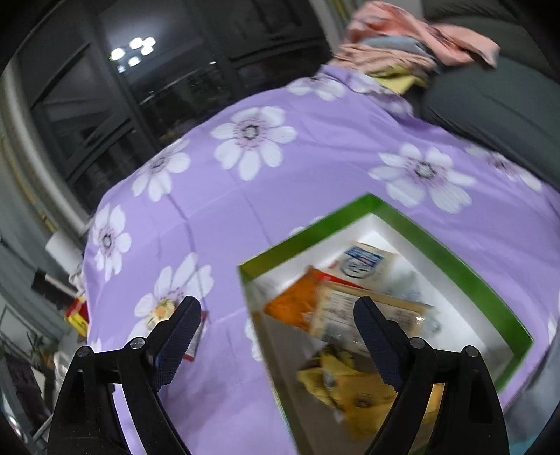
[request] If I'm looking through this camera, how far away is the green-rimmed white box seen at [434, 244] in mm?
[reply] roughly 180 millimeters
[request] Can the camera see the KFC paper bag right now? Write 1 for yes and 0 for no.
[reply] 0
